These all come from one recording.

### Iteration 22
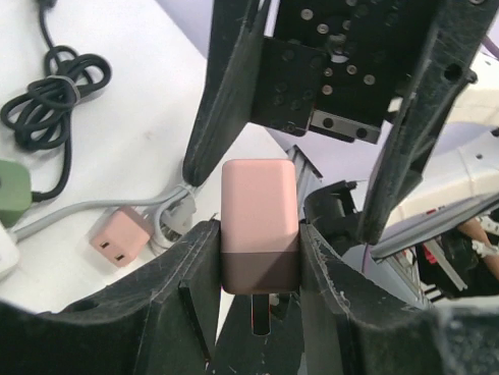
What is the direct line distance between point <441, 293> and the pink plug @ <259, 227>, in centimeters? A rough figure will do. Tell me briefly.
That's roughly 153cm.
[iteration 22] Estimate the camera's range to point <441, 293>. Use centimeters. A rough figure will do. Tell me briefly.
Maybe 143cm.
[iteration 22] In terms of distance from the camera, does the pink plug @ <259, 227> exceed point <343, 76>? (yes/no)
No.

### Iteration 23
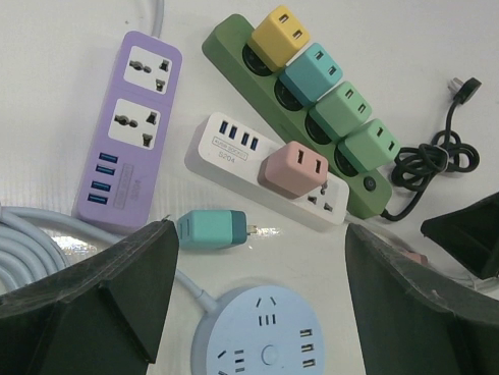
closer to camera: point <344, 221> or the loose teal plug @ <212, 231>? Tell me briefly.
The loose teal plug @ <212, 231> is the nearer one.

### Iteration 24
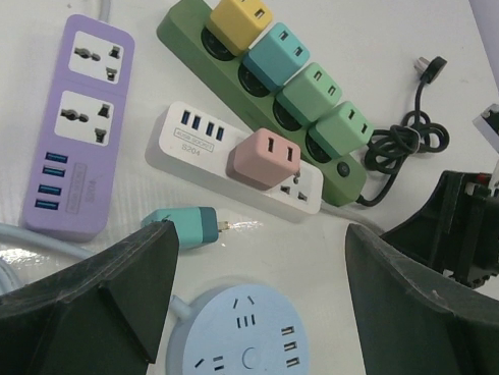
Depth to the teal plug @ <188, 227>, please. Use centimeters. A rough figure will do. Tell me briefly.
The depth is 28cm.
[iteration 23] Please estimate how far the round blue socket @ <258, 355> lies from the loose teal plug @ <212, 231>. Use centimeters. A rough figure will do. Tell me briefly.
Close to 10cm.

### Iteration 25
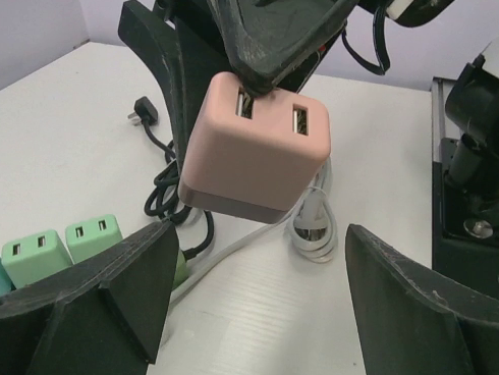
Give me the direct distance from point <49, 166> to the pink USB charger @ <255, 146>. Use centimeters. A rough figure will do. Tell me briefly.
About 48cm apart.
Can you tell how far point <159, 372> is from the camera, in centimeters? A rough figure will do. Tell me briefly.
It's 31cm away.
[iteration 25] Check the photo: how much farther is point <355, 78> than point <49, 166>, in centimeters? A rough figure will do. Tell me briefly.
by 21cm

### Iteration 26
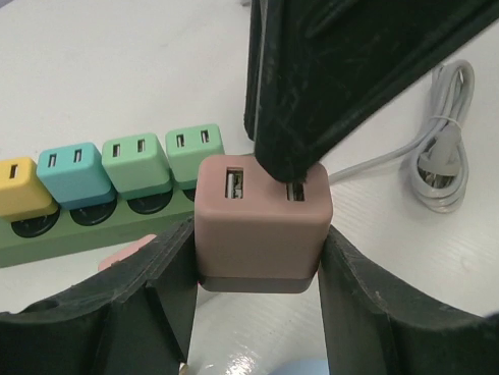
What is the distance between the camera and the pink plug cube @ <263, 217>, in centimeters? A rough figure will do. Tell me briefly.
I'd estimate 11cm.
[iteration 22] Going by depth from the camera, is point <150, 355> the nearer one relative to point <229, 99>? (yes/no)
Yes.
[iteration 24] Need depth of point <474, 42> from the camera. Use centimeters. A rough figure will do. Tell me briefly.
71cm or so.

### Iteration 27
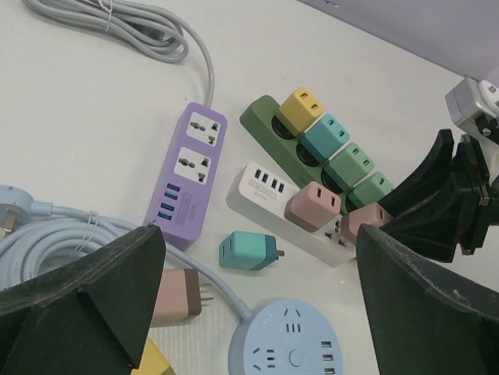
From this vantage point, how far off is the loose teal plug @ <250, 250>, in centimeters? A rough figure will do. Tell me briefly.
About 38cm from the camera.
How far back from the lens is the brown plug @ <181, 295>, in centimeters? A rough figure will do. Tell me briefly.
I'd say 34cm.
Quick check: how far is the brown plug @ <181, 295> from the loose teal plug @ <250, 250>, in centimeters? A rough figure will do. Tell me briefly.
8cm
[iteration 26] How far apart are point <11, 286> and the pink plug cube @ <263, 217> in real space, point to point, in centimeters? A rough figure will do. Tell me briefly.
About 29cm, straight-line.
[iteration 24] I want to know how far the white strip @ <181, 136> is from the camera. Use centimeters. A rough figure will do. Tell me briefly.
Close to 31cm.
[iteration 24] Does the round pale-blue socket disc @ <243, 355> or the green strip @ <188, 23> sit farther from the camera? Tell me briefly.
The green strip is further.
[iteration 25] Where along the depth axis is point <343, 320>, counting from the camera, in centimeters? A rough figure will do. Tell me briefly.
Point <343, 320> sits about 34cm away.
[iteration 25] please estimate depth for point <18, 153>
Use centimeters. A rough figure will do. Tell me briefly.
Maybe 54cm.
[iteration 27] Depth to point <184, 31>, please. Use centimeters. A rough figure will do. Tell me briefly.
That's 52cm.
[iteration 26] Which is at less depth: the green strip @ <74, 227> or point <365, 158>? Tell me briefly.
The nearer one is the green strip @ <74, 227>.
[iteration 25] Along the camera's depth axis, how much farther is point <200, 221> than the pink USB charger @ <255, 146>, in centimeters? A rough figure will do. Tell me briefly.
Point <200, 221> is 33cm farther back.
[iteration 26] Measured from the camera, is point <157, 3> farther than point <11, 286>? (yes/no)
Yes.
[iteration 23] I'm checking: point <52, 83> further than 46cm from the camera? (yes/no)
No.
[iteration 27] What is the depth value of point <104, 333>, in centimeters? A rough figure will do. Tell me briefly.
Close to 10cm.
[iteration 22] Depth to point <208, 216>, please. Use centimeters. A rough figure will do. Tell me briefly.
Estimated at 52cm.
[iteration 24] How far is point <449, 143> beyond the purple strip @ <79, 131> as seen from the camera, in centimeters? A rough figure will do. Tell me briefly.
Approximately 30cm.
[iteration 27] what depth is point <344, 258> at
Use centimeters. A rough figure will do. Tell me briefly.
About 45cm from the camera.
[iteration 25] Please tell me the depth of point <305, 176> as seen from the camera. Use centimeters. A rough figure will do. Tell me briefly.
I'd estimate 12cm.
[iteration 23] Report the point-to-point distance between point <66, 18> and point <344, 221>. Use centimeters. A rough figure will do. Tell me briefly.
I'd say 32cm.
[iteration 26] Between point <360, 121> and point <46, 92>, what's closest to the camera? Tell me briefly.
Closer: point <360, 121>
